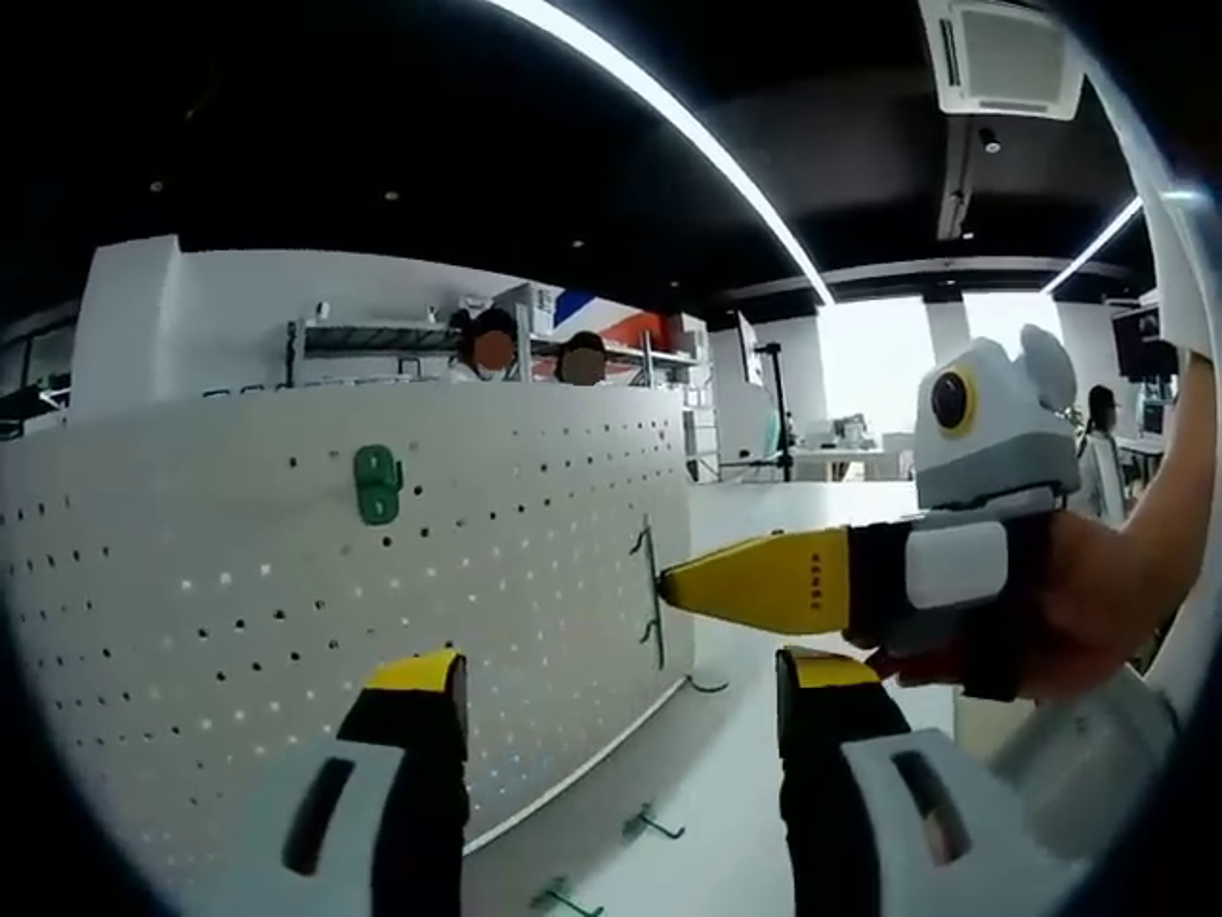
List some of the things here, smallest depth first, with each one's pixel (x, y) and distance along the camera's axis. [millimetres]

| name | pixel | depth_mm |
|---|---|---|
| green plastic holder | [377, 476] | 197 |
| metal shelving rack | [306, 339] | 1663 |
| black monitor | [747, 335] | 1917 |
| black tripod | [785, 461] | 2120 |
| white desk | [810, 465] | 3608 |

